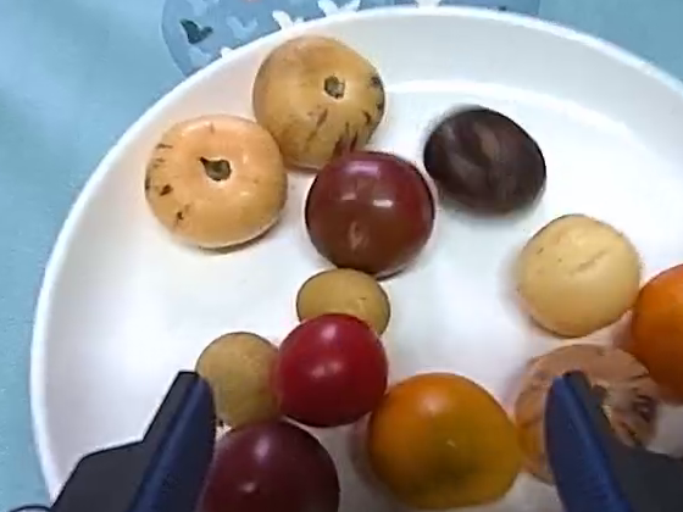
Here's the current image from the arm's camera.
Prompt: Would shifting the orange @ [678, 335] a little to the right in the picture bring it closer to the tomato @ [332, 368] there?
Response: no

Prompt: To widen the gap between the tomato @ [332, 368] and the orange @ [678, 335] by moving only the tomato @ [332, 368], should it be shoved right or left in the image?
Response: left

